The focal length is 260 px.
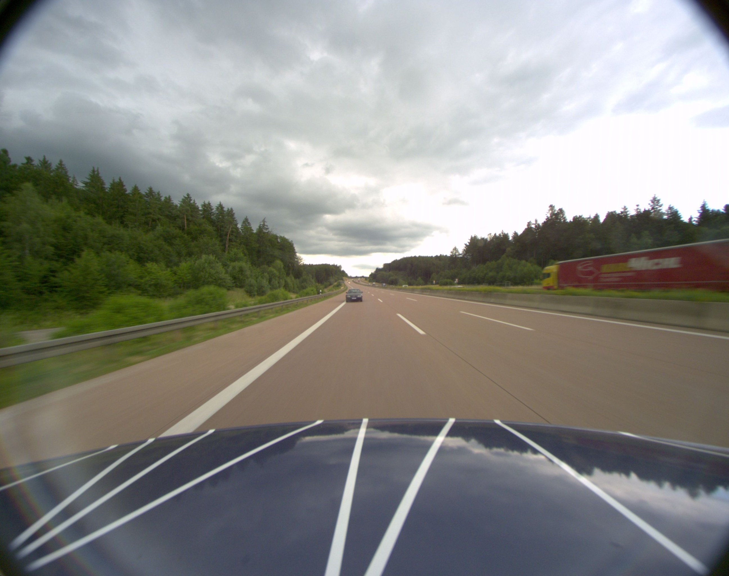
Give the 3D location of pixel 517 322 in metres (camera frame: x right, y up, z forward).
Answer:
(6.21, -1.30, 10.48)

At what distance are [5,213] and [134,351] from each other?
46995 millimetres

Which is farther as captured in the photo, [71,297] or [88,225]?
[88,225]

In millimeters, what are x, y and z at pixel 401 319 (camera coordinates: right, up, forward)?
(1726, -1402, 12336)

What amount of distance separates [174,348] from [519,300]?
18160 mm

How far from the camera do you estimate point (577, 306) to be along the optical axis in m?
12.1

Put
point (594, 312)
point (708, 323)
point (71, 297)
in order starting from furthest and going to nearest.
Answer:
point (71, 297), point (594, 312), point (708, 323)

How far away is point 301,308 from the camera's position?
66.9ft

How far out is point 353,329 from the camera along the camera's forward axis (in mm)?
10062

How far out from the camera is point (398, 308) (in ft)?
61.6

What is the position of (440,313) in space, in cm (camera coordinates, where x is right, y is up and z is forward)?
(424, -128, 1454)

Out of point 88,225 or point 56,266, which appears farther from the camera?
point 88,225

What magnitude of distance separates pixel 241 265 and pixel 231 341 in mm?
70824

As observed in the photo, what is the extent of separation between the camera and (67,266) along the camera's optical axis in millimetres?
31890

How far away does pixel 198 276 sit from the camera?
5001 centimetres

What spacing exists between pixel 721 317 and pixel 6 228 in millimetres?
61715

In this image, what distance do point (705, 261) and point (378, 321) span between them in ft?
70.6

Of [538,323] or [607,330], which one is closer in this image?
[607,330]

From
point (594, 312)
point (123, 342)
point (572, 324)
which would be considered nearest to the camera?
point (123, 342)

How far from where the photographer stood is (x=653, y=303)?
903 centimetres

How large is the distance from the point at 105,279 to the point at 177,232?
1359 inches

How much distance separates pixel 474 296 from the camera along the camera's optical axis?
77.1 feet

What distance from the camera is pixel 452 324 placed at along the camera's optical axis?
1051cm
